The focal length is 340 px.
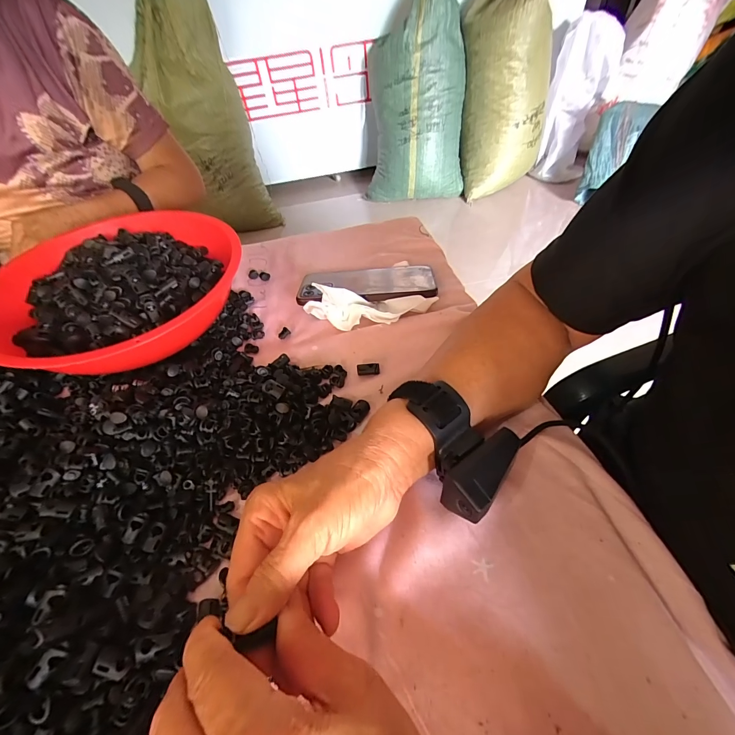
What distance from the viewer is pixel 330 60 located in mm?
1430

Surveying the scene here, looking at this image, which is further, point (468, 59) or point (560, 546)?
point (468, 59)

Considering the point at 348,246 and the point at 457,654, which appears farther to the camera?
the point at 348,246

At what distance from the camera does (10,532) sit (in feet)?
0.730

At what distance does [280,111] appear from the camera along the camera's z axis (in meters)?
1.509

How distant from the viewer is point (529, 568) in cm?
22.8

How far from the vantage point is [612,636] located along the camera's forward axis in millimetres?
203

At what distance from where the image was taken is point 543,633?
0.208 meters

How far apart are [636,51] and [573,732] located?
2100 mm

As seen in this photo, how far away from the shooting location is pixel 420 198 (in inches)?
62.52

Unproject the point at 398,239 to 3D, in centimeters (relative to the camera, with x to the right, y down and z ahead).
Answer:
(4.5, -18.2, 48.3)

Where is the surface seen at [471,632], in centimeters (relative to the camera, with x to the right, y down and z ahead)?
(6.5, 16.6, 21.1)

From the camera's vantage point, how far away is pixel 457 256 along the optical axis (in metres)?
1.659

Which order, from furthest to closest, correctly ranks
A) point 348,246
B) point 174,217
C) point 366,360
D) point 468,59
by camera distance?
point 468,59 > point 348,246 > point 174,217 > point 366,360

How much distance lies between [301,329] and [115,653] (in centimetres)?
29.3

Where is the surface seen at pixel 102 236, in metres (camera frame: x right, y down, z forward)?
(-0.322, -0.159, 0.411)

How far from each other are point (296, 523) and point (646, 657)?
0.218 metres

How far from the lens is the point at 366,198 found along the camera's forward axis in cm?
165.8

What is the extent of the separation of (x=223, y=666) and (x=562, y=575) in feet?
0.679

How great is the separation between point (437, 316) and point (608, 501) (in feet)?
0.712

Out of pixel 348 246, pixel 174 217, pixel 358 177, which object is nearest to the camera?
pixel 174 217

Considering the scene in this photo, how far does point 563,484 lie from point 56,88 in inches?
30.97

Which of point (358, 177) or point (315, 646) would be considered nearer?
point (315, 646)
